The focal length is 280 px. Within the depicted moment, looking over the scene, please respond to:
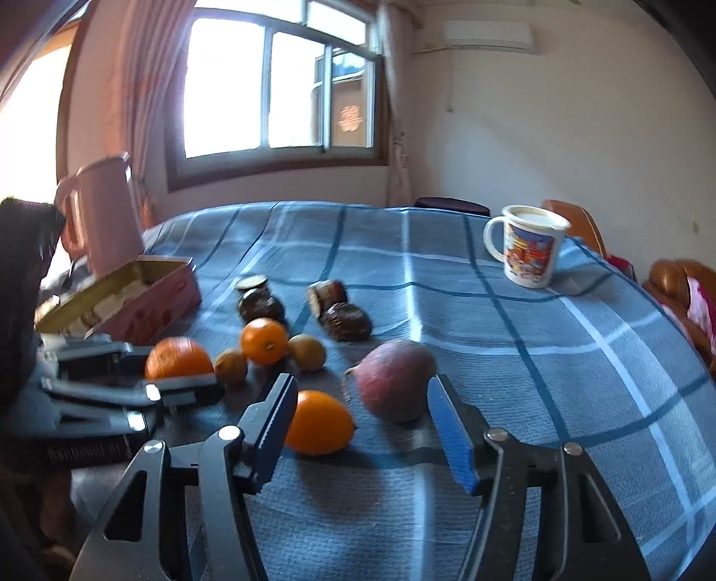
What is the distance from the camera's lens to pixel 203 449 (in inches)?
2.42

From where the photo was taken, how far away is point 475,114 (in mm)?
1790

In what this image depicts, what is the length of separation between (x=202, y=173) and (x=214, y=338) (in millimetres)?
1230

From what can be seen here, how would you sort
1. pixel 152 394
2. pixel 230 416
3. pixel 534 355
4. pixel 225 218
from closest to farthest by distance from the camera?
1. pixel 152 394
2. pixel 230 416
3. pixel 534 355
4. pixel 225 218

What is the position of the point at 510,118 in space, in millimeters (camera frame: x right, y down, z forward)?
(1240, -1580, 1625)

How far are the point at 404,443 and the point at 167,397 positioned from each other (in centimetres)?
13.0

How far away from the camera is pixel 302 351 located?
0.186 m

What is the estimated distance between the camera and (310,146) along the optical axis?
5.206ft

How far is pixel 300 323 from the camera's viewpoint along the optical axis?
0.249 metres

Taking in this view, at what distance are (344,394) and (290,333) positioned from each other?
84 mm

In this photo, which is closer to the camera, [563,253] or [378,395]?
[378,395]

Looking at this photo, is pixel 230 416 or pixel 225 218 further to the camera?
pixel 225 218

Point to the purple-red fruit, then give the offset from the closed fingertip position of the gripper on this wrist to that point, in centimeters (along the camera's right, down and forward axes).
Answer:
[396, 380], offset (1.7, 0.1, 0.9)

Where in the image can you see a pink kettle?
(105,212)

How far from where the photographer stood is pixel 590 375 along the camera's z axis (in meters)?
0.175

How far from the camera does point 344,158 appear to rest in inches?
70.07

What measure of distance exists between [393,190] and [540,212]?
2.183 m

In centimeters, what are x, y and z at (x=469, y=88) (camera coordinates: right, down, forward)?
(94.2, -192.0, 168.4)

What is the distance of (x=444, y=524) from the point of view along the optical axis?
0.314ft
